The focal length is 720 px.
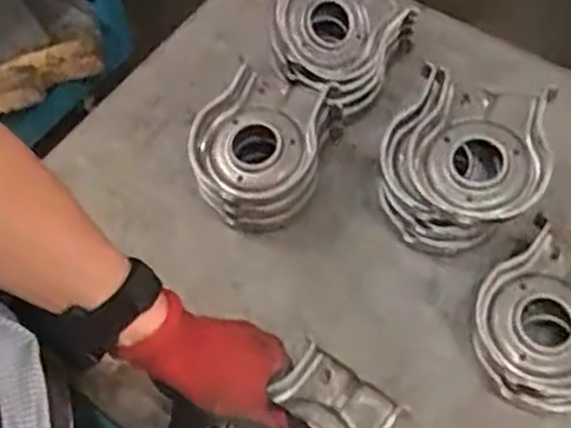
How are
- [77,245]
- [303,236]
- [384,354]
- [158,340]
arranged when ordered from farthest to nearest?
[303,236], [384,354], [158,340], [77,245]

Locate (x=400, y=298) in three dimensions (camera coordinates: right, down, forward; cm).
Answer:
(9.3, 6.9, 59.3)

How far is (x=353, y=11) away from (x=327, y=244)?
0.220 meters

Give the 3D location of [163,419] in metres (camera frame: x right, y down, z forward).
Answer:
(-0.093, 0.155, 0.544)

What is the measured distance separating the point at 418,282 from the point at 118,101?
328mm

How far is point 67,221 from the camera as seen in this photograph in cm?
39.0

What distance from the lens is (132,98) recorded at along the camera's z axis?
69.5 centimetres

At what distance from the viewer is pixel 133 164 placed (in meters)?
0.667

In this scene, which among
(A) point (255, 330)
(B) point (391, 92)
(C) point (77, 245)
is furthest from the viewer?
(B) point (391, 92)

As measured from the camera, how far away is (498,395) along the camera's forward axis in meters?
0.538

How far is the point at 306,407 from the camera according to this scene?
1.731ft

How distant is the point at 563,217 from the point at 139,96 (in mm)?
403

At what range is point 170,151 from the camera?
2.184ft

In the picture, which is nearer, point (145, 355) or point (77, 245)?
point (77, 245)

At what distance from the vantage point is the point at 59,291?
15.54 inches

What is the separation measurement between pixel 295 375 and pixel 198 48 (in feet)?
1.265

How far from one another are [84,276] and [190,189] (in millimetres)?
264

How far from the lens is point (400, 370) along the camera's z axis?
55.6 centimetres

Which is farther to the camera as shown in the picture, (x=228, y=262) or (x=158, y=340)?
(x=228, y=262)

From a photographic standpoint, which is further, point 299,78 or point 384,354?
point 299,78

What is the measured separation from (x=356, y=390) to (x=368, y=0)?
1.236 ft

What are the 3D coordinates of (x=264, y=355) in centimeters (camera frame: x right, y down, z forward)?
(-1.4, 9.5, 48.3)

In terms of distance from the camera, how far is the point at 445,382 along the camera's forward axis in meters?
0.545
